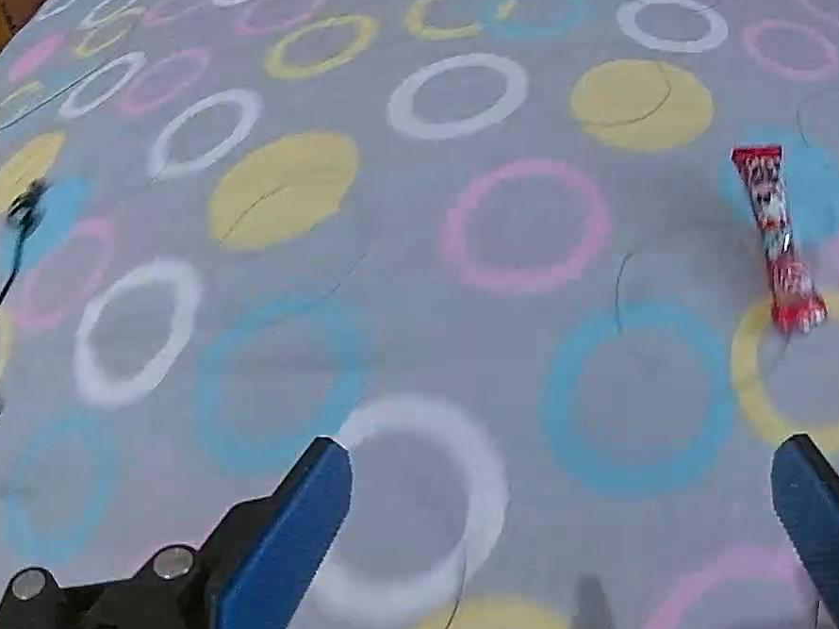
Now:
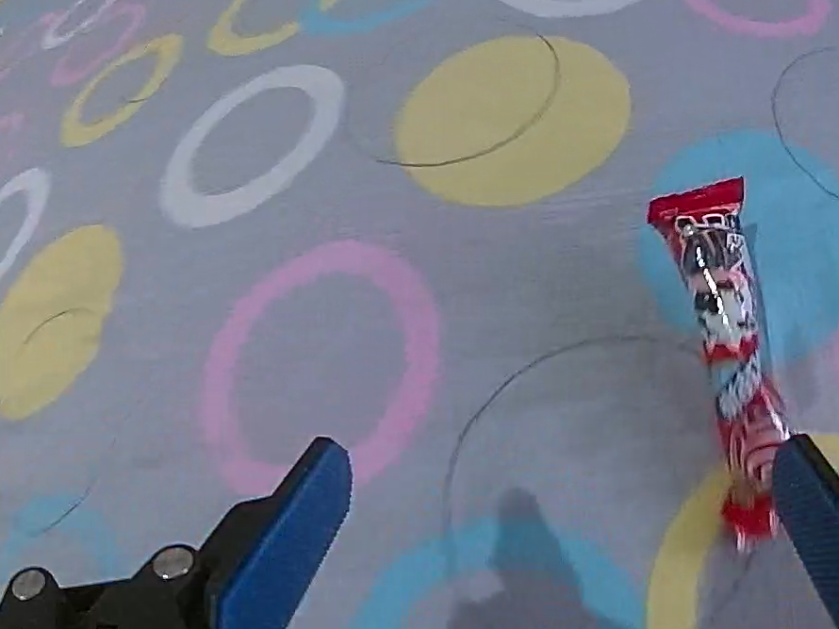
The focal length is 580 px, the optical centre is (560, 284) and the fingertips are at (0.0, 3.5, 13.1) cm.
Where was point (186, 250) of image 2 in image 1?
[417, 153]
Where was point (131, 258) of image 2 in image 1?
[366, 155]
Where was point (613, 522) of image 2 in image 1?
[709, 312]
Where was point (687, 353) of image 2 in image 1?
[748, 234]
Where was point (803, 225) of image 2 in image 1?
[814, 182]
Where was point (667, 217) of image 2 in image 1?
[741, 158]
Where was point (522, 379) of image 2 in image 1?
[657, 238]
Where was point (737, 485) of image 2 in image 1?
[779, 296]
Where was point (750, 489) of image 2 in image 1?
[786, 297]
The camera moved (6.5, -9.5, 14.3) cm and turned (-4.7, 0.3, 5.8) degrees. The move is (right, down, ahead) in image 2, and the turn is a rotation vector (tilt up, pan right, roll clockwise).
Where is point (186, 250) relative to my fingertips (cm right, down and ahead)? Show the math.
Match in image 1: (417, 153)
Lens distortion: too large to triangulate
Estimated depth: about 22.9 cm
Right of the camera: about -17.4 cm
Down from the camera: about -1.6 cm
From the fingertips = (right, down, depth) - fingertips = (-17.4, -1.6, 22.9) - (0.0, 3.5, 13.1) = (-17.4, -5.1, 9.8) cm
If I closed now, would that point be between the fingertips? no
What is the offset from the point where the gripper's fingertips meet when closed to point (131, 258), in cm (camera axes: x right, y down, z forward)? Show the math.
Match in image 1: (366, 155)
Lens distortion: too large to triangulate
Estimated depth: about 22.8 cm
Right of the camera: about -21.1 cm
Down from the camera: about -1.3 cm
From the fingertips = (right, down, depth) - fingertips = (-21.1, -1.3, 22.8) - (0.0, 3.5, 13.1) = (-21.1, -4.8, 9.7) cm
If I closed now, would that point be between the fingertips? no
